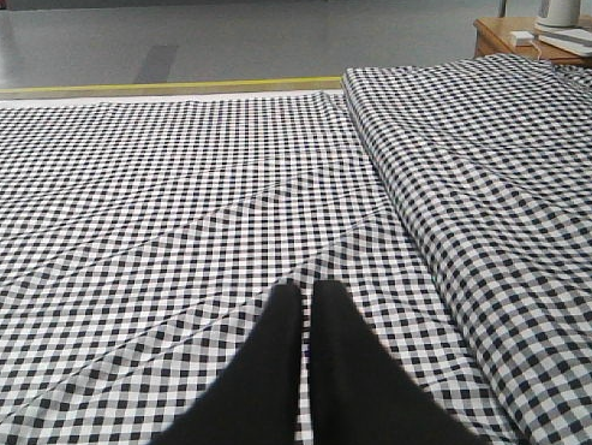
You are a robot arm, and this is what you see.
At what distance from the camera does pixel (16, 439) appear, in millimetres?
roughly 630 mm
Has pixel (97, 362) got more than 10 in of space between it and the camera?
yes
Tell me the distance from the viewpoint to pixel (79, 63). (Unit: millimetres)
roughly 3370 mm
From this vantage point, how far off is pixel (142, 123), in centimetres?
roughly 133.1 cm
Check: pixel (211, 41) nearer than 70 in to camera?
no
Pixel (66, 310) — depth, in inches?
roughly 31.6 in
